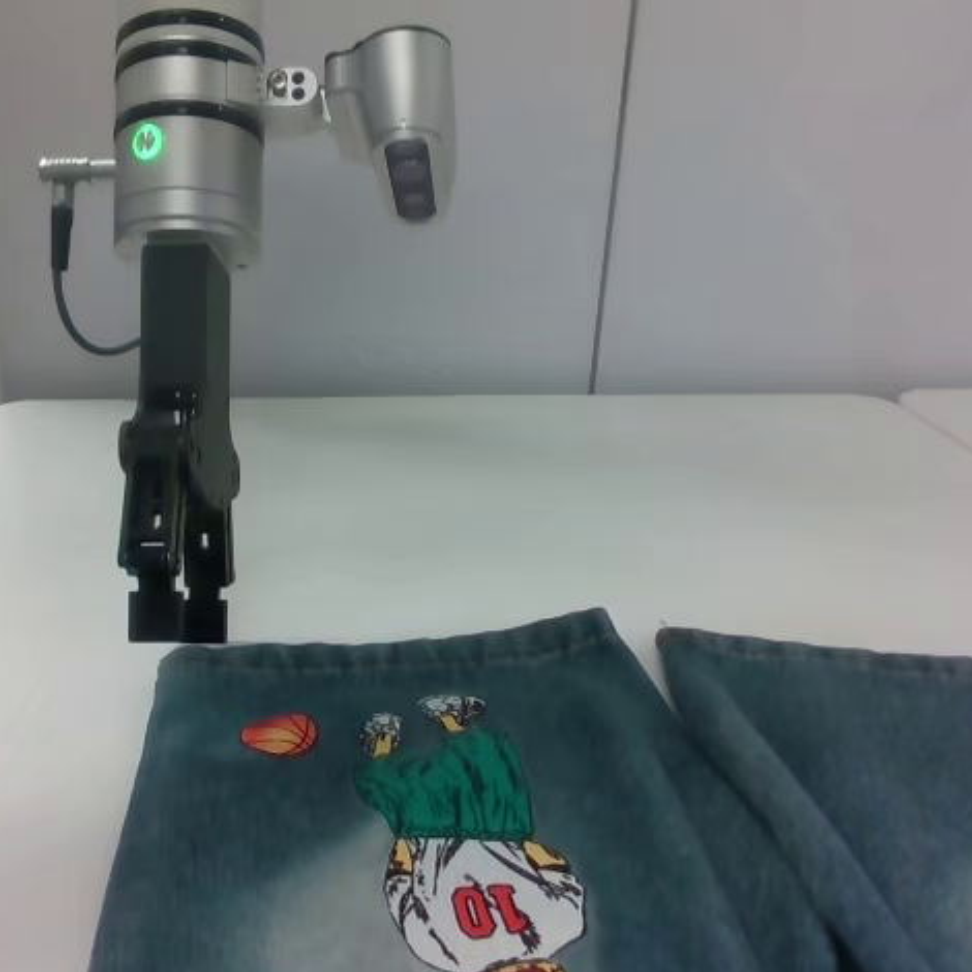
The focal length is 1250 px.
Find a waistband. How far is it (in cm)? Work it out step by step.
Pixel: (578, 631)
Endpoints: (160, 674), (615, 631)
Span in pixels = sqrt((615 - 160)^2 + (674 - 631)^2) = 457 px
Actual span: about 19.3 cm
Distance = focal length * actual span / span in pixels = 1250 * 19.3 / 457 = 52.8 cm
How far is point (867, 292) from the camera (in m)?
0.851
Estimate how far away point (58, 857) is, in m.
0.400
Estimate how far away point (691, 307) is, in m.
0.852
